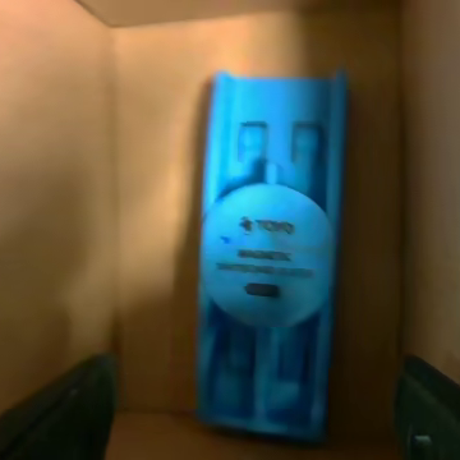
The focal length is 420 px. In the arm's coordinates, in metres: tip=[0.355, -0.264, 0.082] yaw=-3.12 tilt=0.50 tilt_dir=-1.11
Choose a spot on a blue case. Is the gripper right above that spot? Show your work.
Blue case: pixel (270, 256)
Going straight down, the gripper lands at: (283, 320)
Offset right in the picture ≈ -0.005 m
Offset up in the picture ≈ 0.023 m
Picture right, in the arm's axes = (cos(yaw), sin(yaw)) = (cos(-3.12), sin(-3.12)) = (-1.000, -0.022)
Picture up, in the arm's axes = (-sin(yaw), cos(yaw)) = (0.022, -1.000)
Move = offset right × picture right + offset up × picture up = -0.005 × (-1.000, -0.022) + 0.023 × (0.022, -1.000) = (0.006, -0.023) m
Target = tip + move = (0.355, -0.264) + (0.006, -0.023) = (0.361, -0.287) m
Length of the move = √(0.006² + (-0.023)²) = 0.024 m
Lined up (within 0.02 m)? 0.024 ≥ 0.02, so no
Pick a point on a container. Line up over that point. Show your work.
Container: pixel (4, 192)
Going straight down, the gripper lands at: (283, 320)
Offset right in the picture ≈ -0.086 m
Offset up in the picture ≈ 0.045 m
Picture right, in the arm's axes = (cos(yaw), sin(yaw)) = (cos(-3.12), sin(-3.12)) = (-1.000, -0.022)
Picture up, in the arm's axes = (-sin(yaw), cos(yaw)) = (0.022, -1.000)
Move = offset right × picture right + offset up × picture up = -0.086 × (-1.000, -0.022) + 0.045 × (0.022, -1.000) = (0.087, -0.043) m
Target = tip + move = (0.355, -0.264) + (0.087, -0.043) = (0.442, -0.307) m
Length of the move = √(0.087² + (-0.043)²) = 0.097 m
Already lined up (within 0.02 m)? 0.097 ≥ 0.02, so no
